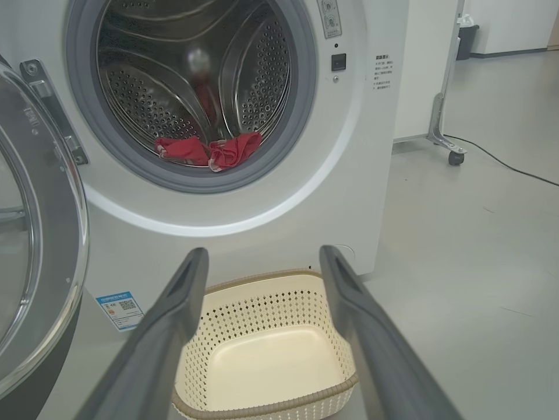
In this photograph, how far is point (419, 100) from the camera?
1130 millimetres

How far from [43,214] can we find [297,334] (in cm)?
46.8

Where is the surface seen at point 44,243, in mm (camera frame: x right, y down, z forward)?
(-243, 34, 269)

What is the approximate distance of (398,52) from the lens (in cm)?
40.7

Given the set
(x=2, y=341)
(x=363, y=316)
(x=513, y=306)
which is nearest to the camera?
(x=363, y=316)

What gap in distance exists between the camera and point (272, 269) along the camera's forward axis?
1.837 feet

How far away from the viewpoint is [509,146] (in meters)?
1.247

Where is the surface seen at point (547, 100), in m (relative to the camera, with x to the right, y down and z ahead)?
(1.581, -0.650, 1.736)

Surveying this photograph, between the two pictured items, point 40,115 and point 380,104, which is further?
point 380,104

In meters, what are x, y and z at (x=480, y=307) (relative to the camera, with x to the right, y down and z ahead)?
(0.416, 0.203, 0.593)

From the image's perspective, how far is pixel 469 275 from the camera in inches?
26.31

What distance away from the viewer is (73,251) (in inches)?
9.85

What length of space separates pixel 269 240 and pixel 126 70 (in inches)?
21.37

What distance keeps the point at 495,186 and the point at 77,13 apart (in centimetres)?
118.4

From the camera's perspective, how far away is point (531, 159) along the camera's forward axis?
1133 millimetres

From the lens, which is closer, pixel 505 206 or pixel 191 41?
pixel 191 41

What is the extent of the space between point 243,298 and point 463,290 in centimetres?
48.6

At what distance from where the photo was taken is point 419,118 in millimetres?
1177

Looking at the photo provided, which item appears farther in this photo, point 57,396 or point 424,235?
point 424,235

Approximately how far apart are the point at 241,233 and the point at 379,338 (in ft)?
1.447

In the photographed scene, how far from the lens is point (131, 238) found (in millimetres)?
444

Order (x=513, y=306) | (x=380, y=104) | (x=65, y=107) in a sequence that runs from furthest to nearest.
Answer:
1. (x=513, y=306)
2. (x=380, y=104)
3. (x=65, y=107)

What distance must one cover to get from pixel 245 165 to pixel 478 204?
2.651 ft
